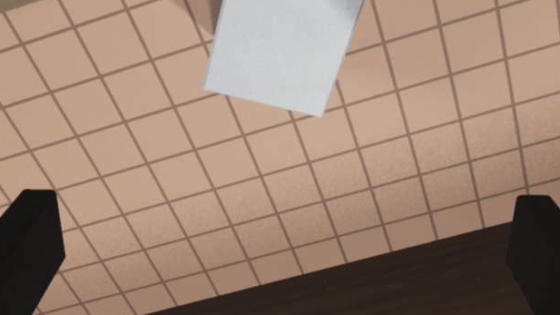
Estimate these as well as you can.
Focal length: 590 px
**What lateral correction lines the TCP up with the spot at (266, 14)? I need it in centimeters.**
Left: 0.6 cm

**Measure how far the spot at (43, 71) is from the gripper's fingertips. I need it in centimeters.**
13.3 cm

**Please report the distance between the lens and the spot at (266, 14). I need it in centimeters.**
16.3 cm

